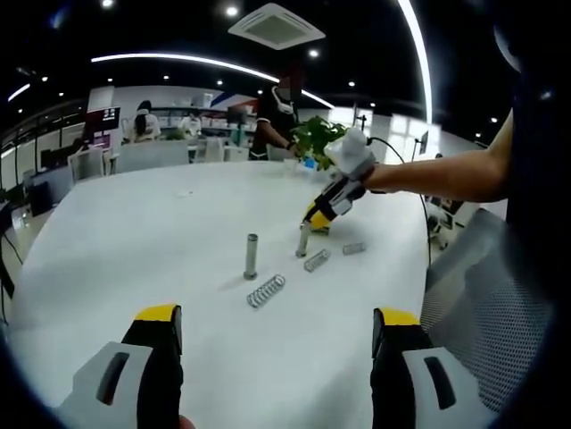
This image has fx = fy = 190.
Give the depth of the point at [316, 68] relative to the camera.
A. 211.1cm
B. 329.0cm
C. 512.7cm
B

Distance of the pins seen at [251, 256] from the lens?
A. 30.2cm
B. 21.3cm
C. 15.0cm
B

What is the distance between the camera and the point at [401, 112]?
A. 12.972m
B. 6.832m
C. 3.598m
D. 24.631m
C

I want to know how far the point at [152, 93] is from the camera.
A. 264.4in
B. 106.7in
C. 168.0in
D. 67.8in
B

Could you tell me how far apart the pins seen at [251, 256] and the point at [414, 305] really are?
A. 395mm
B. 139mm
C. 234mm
C

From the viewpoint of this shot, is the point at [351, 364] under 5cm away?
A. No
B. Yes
A

